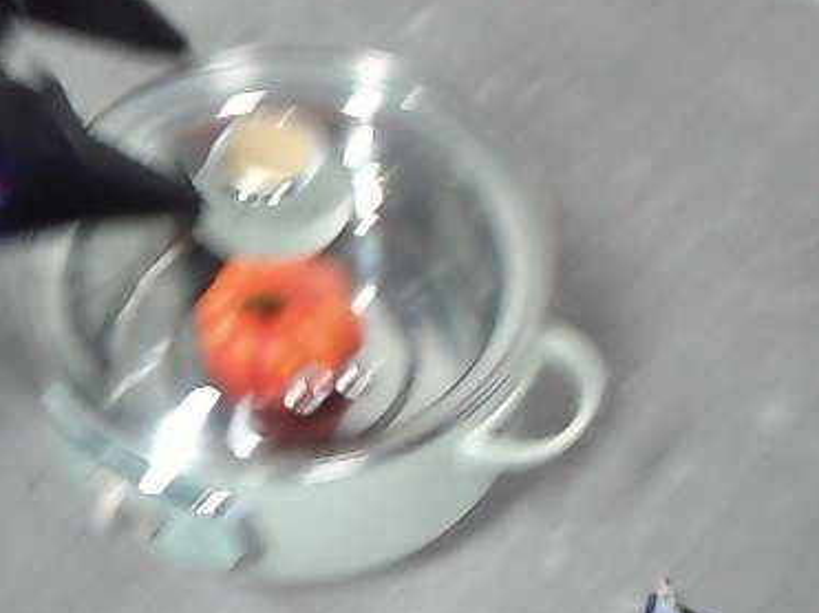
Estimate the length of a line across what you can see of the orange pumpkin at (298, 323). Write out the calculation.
Actual span: about 7.6 cm
Opposite edges: (202, 345), (355, 311)
Span in pixels = sqrt((355 - 202)^2 + (345 - 311)^2) = 157 px
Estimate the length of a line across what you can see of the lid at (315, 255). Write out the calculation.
Actual span: about 23.0 cm
Opposite edges: (43, 288), (543, 229)
Span in pixels = sqrt((543 - 43)^2 + (288 - 229)^2) = 503 px
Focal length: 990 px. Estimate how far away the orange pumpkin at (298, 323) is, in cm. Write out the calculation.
Depth = focal length * actual span / span in pixels = 990 * 7.6 / 157 = 47.9 cm
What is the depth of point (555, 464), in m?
0.54
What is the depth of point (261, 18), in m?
0.72
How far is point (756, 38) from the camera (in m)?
0.69
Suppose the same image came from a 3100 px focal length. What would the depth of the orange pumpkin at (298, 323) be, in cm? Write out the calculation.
Depth = focal length * actual span / span in pixels = 3100 * 7.6 / 157 = 150.1 cm
